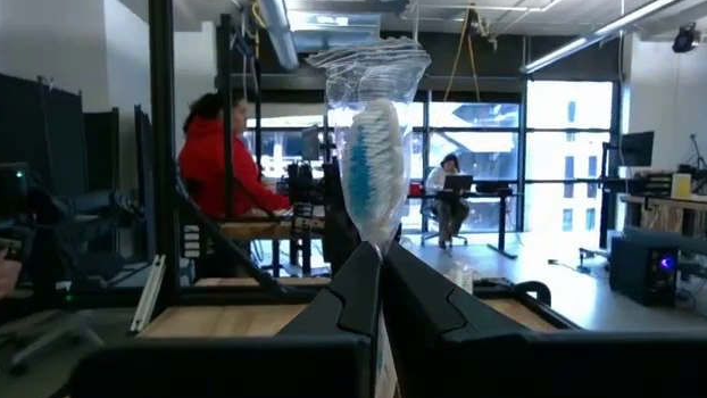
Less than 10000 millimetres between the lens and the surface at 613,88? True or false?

True

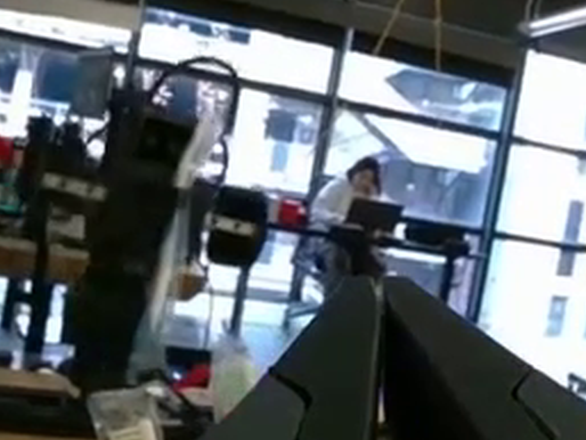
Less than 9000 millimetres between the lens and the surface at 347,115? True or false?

True

